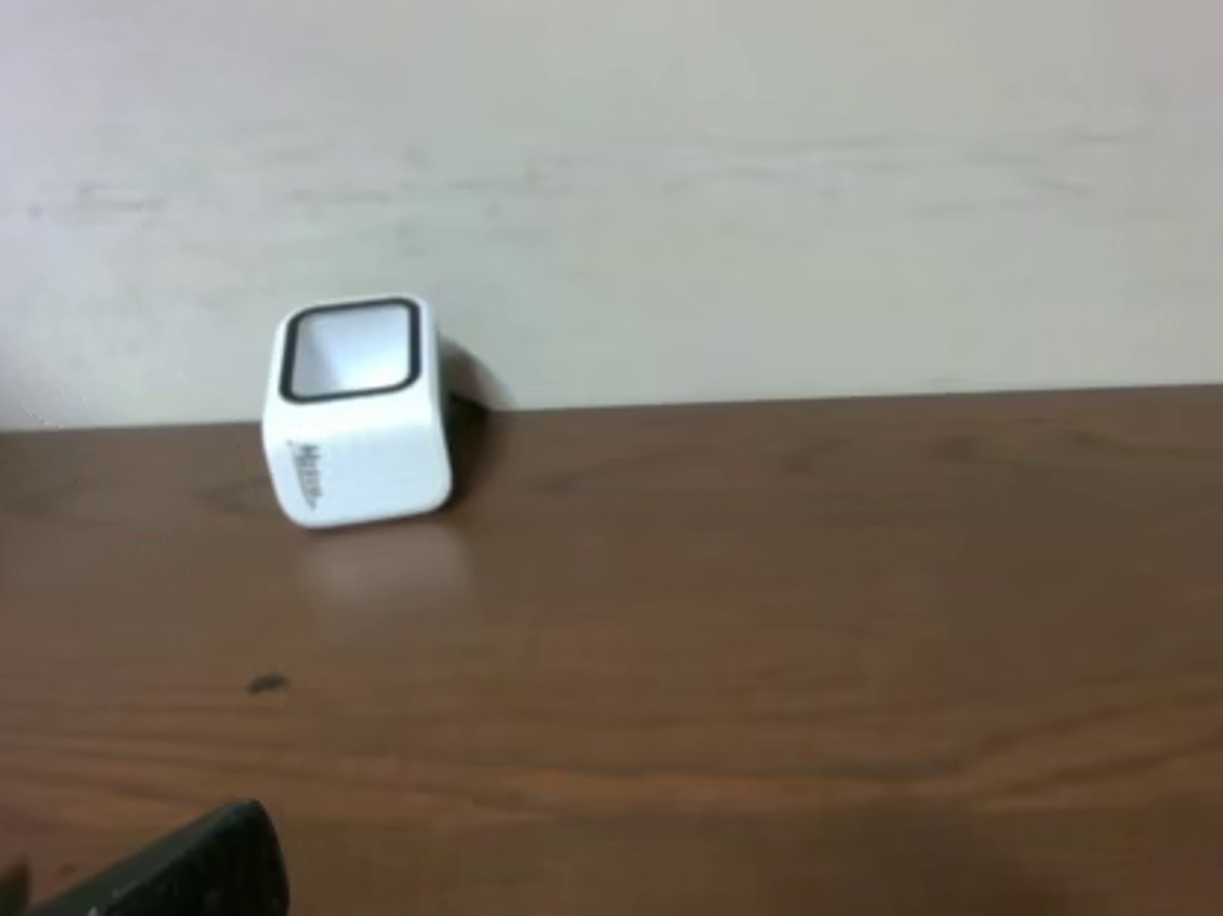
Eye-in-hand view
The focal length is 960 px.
<question>I need the width of the small white box. Spell it out.</question>
<answer>Three inches.</answer>
<question>What distance separates the small white box from the camera? Spell it out.</question>
<answer>Nineteen inches.</answer>
